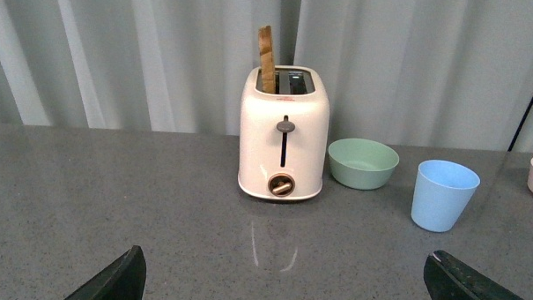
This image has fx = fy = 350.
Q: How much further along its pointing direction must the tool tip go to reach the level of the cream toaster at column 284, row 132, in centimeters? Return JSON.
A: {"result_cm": 36.9}
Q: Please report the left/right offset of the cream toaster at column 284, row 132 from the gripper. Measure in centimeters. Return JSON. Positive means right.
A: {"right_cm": 3.7}
